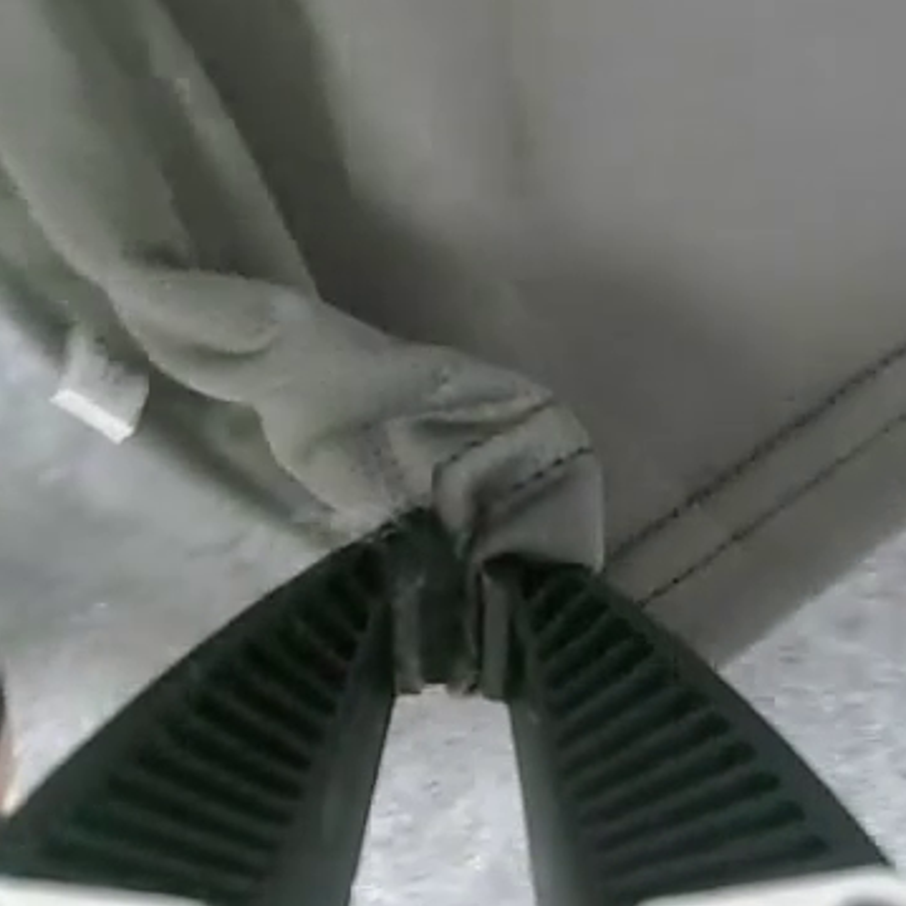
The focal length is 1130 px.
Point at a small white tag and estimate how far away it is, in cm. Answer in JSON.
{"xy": [99, 392], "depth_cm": 21.0}
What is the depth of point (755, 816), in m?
0.09
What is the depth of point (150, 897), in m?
0.08
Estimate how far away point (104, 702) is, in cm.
25.2
